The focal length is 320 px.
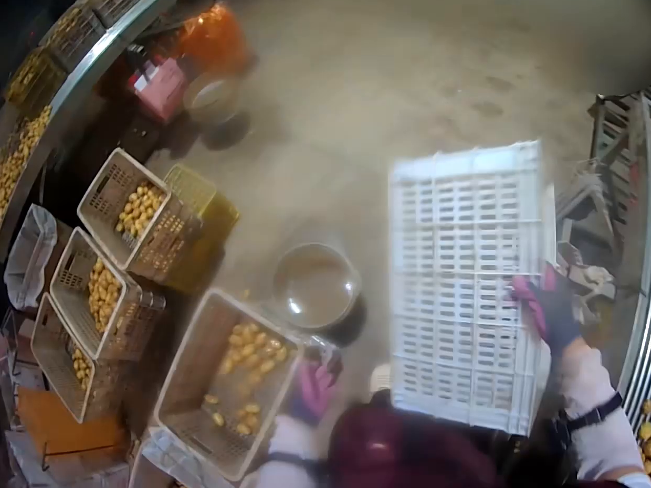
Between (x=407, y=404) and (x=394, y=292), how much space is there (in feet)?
0.754

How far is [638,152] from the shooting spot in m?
0.536

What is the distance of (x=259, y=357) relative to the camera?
1.106 metres

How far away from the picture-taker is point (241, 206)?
1.666 meters

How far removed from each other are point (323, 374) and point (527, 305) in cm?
43.7

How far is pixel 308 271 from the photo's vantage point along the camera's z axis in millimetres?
1360

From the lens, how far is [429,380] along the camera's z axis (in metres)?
0.527

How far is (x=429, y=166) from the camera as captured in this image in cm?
52.3

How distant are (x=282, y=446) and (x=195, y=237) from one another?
1094mm

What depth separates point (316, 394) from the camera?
1.869 feet

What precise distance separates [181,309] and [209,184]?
0.673 m

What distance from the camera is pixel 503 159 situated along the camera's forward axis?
43.1 centimetres

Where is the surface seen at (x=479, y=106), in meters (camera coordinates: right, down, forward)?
(0.797, -0.754, 1.480)

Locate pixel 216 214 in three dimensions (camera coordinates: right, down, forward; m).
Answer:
(-0.501, -0.130, 1.410)

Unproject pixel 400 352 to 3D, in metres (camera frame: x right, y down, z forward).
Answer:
(0.136, 0.208, 0.579)

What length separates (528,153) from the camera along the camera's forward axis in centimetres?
40.6

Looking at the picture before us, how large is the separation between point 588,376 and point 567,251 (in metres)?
0.497
